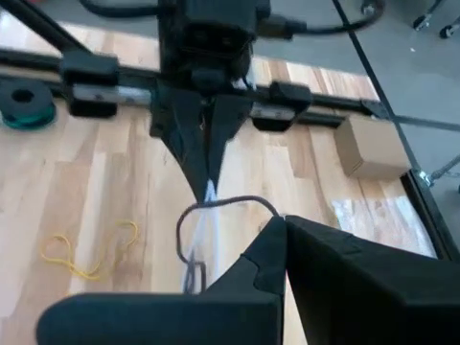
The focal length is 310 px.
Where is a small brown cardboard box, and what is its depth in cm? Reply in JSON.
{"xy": [369, 143], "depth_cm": 55.3}
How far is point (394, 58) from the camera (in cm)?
250.7
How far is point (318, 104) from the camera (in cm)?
63.4
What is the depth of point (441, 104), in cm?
231.5
